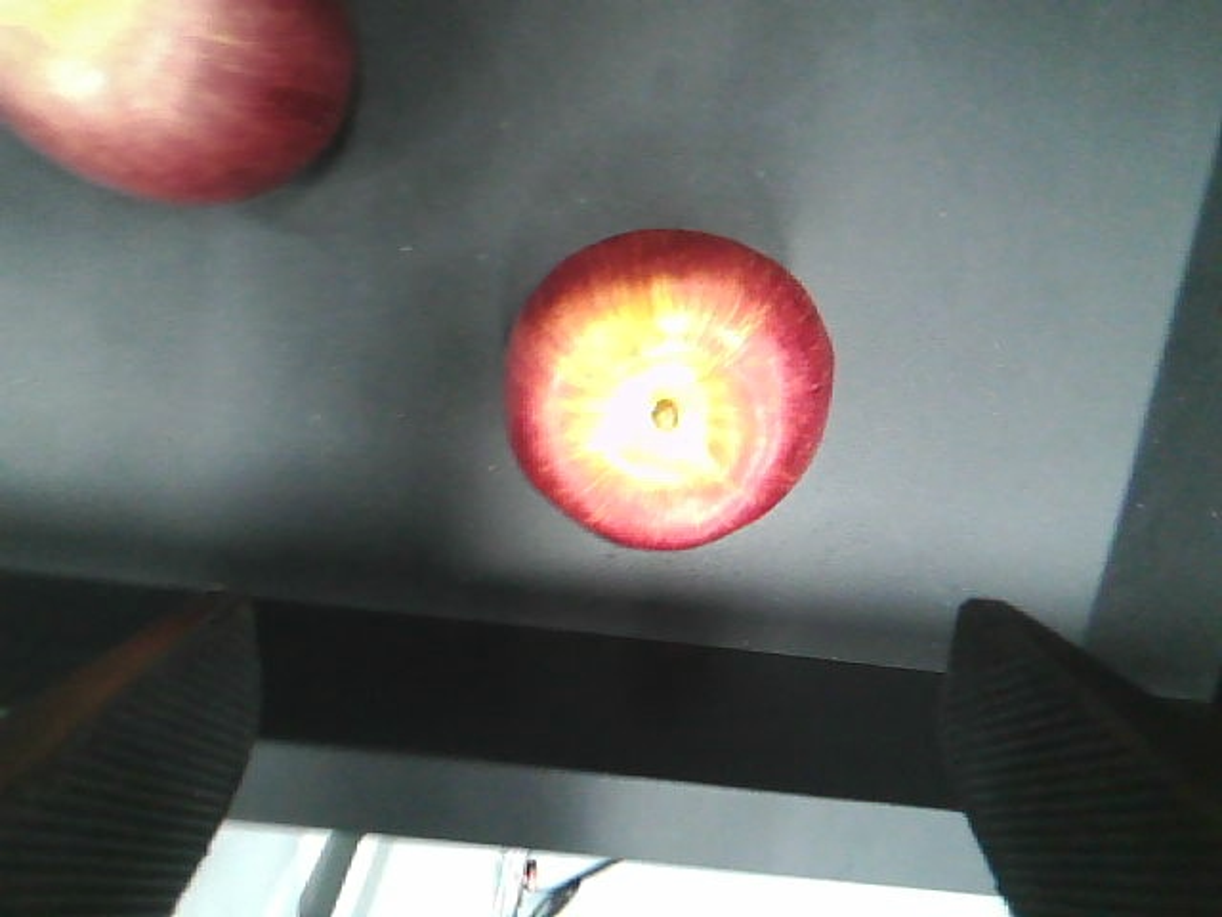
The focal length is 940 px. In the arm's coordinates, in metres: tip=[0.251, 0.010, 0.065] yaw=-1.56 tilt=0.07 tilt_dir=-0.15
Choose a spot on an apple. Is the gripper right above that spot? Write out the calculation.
Apple: at (669, 363)
Where the gripper would land: (608, 439)
Error right in the picture ~ 0.012 m
Error up in the picture ~ 0.018 m
Picture right, in the arm's axes = (cos(yaw), sin(yaw)) = (cos(-1.56), sin(-1.56)) = (0.011, -1.000)
Picture up, in the arm's axes = (-sin(yaw), cos(yaw)) = (1.000, 0.011)
Move = error right * picture right + error up * picture up = 0.012 * (0.011, -1.000) + 0.018 * (1.000, 0.011) = (0.018, -0.012) m
Goal = tip + move = (0.251, 0.010) + (0.018, -0.012) = (0.269, -0.002) m
Length of the move = sqrt(0.018**2 + (-0.012)**2) = 0.022 m
Lined up (within 0.02 m)? 0.022 >= 0.02, so no
